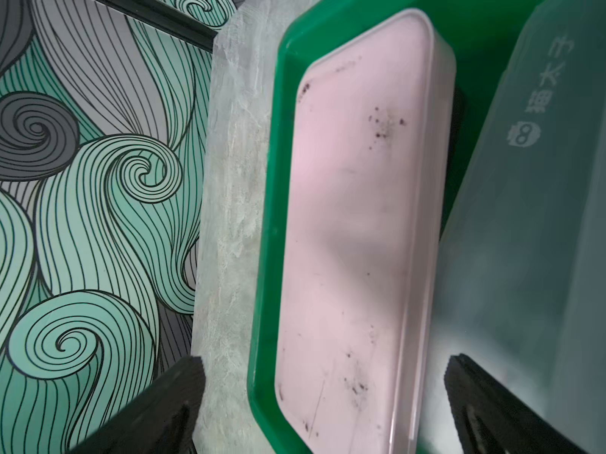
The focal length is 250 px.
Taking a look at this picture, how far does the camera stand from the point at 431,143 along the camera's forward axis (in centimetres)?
10.2

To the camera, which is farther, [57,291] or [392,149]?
[57,291]

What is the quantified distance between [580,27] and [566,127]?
0.033 meters

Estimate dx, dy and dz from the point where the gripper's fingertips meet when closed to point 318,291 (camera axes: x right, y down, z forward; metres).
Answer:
(0.004, -0.016, 0.049)

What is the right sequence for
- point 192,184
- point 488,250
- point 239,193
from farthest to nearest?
point 192,184 → point 239,193 → point 488,250

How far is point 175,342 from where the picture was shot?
57.8cm

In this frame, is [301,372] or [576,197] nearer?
[576,197]

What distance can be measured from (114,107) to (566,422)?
2.055 feet

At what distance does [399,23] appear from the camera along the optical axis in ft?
0.354

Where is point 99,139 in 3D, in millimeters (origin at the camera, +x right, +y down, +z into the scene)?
(-348, -141, 454)

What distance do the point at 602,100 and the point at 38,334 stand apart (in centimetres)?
68.3

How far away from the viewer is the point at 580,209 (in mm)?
86

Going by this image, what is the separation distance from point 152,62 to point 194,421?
57.0cm

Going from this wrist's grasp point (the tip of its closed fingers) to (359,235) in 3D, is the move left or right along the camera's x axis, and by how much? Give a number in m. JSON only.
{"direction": "right", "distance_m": 0.022}

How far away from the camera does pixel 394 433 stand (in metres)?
0.109

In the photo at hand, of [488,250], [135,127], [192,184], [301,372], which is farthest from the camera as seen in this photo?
[192,184]

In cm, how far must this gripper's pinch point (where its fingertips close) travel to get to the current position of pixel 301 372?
6.5

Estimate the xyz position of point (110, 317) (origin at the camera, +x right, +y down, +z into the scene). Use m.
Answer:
(-0.361, 0.158, 0.501)

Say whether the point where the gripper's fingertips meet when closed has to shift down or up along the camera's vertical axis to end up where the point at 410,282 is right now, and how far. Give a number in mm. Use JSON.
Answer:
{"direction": "up", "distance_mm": 29}

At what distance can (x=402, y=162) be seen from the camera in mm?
106

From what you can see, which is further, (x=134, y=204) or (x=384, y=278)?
(x=134, y=204)

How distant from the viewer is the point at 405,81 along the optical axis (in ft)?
0.345

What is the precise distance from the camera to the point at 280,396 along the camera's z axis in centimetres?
16.7

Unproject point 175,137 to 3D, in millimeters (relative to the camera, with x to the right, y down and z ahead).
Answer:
(-251, -168, 521)

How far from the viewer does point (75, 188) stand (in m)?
0.446

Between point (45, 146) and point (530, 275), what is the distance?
0.604m

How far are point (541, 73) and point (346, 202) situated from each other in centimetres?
9.0
